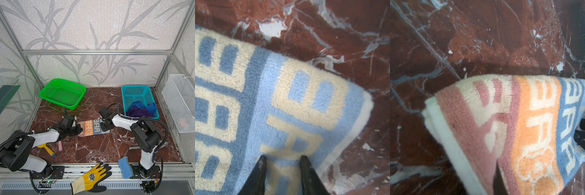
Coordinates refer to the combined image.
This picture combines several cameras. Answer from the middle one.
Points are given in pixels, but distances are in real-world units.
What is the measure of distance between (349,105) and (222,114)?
9.0 centimetres

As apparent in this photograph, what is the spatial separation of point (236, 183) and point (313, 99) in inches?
3.81

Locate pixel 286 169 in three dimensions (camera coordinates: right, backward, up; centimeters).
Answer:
(-0.5, -9.1, -5.6)

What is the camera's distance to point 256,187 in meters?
0.061

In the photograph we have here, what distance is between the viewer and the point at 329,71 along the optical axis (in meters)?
0.090

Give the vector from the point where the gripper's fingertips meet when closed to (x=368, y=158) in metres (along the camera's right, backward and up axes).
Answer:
(0.074, -0.006, 0.002)

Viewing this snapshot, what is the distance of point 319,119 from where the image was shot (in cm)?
7.8

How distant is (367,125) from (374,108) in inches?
0.55

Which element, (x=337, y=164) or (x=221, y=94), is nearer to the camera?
(x=221, y=94)

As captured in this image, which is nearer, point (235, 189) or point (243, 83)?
point (243, 83)

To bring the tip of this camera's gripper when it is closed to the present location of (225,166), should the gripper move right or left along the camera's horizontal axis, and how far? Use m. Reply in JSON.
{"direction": "left", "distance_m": 0.049}

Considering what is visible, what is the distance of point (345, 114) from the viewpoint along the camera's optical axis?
76 mm

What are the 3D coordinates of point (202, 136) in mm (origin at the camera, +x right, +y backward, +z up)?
(-74, -82, -29)

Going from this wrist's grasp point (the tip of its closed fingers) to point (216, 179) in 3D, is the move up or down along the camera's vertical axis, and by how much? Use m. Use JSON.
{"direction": "down", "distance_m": 0.017}

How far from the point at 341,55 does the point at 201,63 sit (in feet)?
0.326

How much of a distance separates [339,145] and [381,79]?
0.057 metres

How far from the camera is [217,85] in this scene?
71 millimetres

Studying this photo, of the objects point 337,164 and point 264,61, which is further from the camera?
point 337,164

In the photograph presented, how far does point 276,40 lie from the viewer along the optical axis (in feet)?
0.286

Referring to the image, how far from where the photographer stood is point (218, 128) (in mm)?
81

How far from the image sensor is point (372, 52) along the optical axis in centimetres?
8.8

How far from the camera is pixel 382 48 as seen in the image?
0.288ft

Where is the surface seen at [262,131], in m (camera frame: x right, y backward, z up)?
(-0.024, -0.082, -0.024)

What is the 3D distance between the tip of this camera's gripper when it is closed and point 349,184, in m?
0.066

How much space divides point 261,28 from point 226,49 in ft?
0.115
